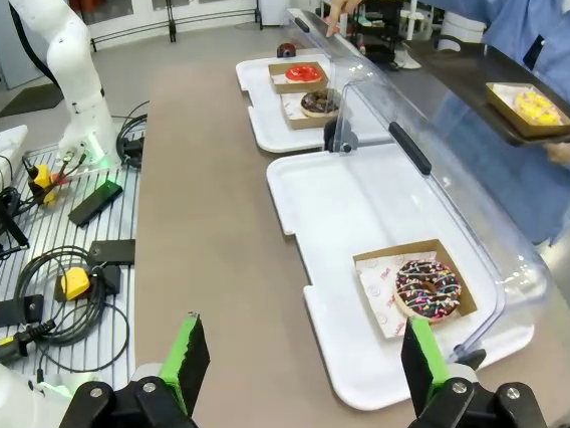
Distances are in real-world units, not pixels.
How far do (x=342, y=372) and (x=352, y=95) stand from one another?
0.434 m

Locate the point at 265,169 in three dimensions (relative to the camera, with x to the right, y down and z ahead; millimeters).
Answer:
(-37, -85, 687)

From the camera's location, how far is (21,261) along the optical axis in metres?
0.708

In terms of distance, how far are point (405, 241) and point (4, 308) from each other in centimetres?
81.3

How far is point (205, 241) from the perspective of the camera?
567 millimetres

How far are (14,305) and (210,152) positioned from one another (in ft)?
1.777

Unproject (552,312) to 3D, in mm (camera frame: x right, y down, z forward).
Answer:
(1241, 452, 1323)

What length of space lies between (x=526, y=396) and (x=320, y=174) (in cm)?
59.8

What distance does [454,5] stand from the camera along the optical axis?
1.976 ft

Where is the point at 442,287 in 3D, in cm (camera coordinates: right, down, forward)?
(20.9, 9.8, 44.9)

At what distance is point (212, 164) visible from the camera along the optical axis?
70.3 centimetres

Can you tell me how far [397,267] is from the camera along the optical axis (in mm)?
506

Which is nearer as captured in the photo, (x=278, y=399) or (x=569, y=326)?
(x=278, y=399)

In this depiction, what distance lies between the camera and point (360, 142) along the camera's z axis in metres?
0.711

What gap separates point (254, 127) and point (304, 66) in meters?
0.308

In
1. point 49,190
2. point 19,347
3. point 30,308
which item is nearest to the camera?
point 19,347

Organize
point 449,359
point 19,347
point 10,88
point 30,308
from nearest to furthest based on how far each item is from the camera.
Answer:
1. point 449,359
2. point 19,347
3. point 30,308
4. point 10,88

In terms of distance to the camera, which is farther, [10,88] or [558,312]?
[10,88]

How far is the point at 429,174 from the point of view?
379 mm

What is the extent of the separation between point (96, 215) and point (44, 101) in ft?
9.398

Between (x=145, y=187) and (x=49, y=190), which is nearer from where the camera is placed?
(x=145, y=187)

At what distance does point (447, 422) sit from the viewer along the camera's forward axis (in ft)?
0.242

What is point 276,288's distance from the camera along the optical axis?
1.655 feet
